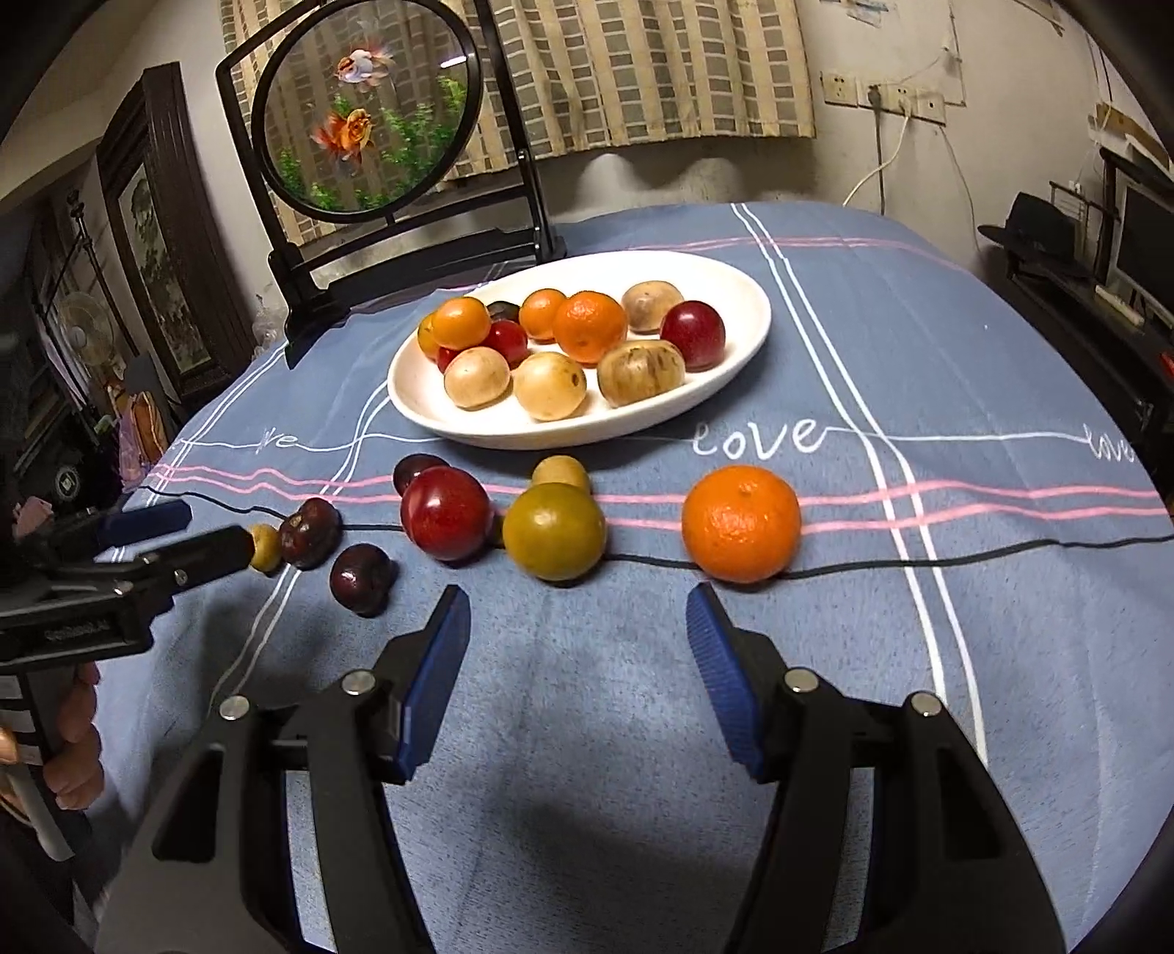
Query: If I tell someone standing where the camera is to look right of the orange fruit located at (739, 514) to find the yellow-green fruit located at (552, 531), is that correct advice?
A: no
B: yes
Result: A
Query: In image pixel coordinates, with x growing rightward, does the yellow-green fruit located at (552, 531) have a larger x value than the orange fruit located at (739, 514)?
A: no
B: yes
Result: A
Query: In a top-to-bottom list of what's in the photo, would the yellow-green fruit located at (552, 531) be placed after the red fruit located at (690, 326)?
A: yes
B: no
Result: A
